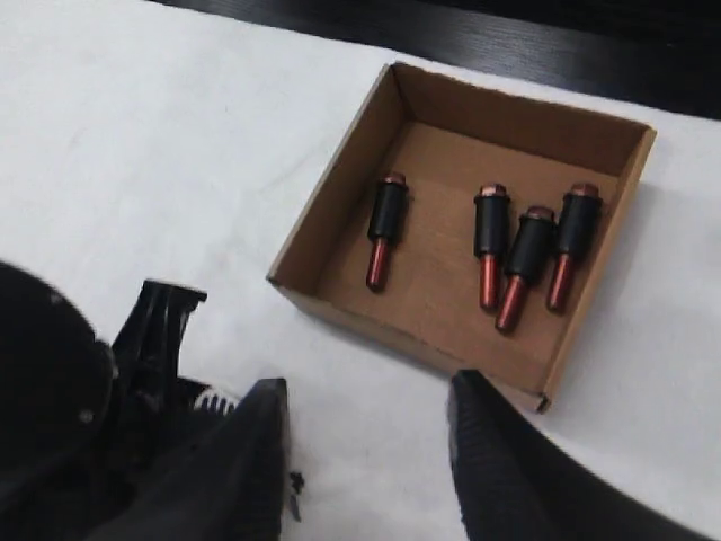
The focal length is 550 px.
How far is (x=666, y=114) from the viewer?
338 mm

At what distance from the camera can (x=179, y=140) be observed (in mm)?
395

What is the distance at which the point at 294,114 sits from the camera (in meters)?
0.39

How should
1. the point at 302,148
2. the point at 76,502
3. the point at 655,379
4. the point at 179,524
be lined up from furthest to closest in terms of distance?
the point at 302,148 > the point at 655,379 > the point at 76,502 > the point at 179,524

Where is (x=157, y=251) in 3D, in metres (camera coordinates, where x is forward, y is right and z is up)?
(0.362, -0.136, -0.004)

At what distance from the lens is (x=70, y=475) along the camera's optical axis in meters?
0.17

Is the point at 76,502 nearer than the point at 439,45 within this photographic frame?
Yes

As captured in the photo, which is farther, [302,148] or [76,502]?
[302,148]

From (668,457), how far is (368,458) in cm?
14.7

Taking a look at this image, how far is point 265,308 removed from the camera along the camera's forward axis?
33.5cm

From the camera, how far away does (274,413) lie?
99mm

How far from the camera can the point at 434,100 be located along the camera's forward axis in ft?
1.11

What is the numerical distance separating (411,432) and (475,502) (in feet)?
0.67

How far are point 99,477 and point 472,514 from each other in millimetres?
128

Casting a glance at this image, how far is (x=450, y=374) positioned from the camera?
11.88 inches

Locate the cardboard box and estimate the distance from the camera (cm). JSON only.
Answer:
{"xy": [339, 203], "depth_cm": 32.6}

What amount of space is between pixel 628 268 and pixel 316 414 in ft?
0.62

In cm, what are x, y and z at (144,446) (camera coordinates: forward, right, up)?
(20.0, -7.9, -7.2)
